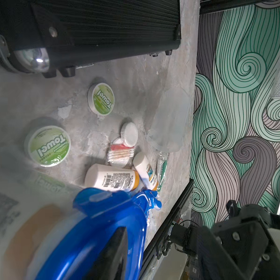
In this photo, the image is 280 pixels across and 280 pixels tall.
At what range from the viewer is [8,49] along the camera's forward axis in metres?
0.132

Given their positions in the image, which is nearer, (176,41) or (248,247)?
(248,247)

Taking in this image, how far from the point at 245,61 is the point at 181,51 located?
1.001 feet

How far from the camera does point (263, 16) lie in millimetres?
503

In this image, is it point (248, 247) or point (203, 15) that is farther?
point (203, 15)

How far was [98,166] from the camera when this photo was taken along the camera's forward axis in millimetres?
250

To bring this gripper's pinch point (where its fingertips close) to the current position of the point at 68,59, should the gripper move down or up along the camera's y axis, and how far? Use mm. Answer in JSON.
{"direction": "up", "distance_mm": 117}

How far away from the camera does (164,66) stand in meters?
0.398

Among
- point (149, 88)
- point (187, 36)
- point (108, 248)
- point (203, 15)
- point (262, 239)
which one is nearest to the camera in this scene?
point (108, 248)

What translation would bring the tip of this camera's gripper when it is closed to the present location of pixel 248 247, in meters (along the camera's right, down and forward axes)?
(0.096, 0.049, 0.050)

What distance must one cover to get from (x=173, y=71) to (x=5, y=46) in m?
0.382

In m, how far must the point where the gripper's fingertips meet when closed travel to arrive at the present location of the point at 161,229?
0.508

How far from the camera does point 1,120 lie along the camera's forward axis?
0.170m

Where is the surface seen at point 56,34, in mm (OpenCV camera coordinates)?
(-64, -78, 136)

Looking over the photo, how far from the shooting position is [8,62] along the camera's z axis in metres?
0.142

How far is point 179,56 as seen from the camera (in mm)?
459

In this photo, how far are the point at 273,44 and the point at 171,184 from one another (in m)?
0.597

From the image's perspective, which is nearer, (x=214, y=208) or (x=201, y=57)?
(x=201, y=57)

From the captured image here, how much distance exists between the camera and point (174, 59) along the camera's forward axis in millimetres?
441

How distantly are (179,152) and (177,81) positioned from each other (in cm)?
24.5

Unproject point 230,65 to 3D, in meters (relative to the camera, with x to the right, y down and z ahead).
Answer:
(0.372, -0.284, 0.600)

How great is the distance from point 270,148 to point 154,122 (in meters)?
0.557

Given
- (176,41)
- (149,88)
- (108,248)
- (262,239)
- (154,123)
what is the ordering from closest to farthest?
(108,248) → (262,239) → (176,41) → (149,88) → (154,123)

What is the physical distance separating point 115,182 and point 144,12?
24.3 centimetres

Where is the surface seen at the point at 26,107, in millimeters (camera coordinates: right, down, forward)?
(-117, -31, 184)

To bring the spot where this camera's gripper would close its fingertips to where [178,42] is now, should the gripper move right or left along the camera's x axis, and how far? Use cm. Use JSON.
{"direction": "right", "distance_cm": 6.4}

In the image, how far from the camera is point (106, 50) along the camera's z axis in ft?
0.584
